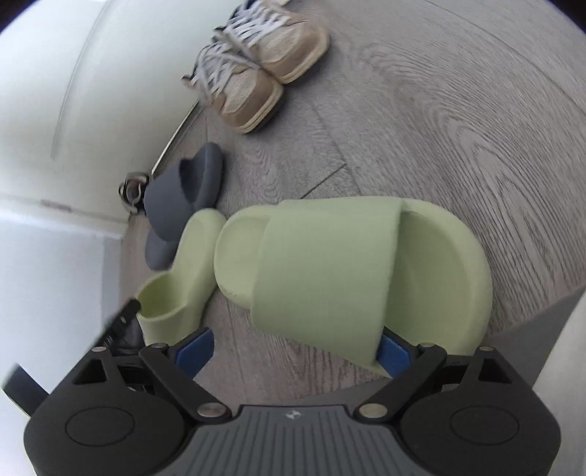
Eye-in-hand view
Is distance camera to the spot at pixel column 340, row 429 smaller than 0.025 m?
nope
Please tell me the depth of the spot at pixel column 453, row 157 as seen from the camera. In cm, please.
Depth: 15.3 cm.
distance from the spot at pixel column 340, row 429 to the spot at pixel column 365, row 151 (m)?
I'd say 0.204 m.
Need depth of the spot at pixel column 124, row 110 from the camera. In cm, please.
44.7 cm or so.
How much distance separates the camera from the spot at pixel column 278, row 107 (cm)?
29.0 cm or so.
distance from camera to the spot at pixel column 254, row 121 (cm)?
29.4 cm, roughly.
